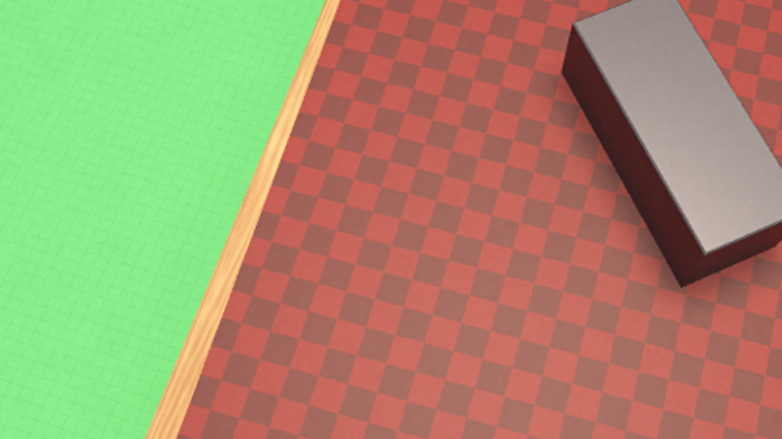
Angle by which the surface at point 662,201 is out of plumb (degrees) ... 0
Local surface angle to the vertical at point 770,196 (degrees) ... 90
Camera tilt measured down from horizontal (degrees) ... 68
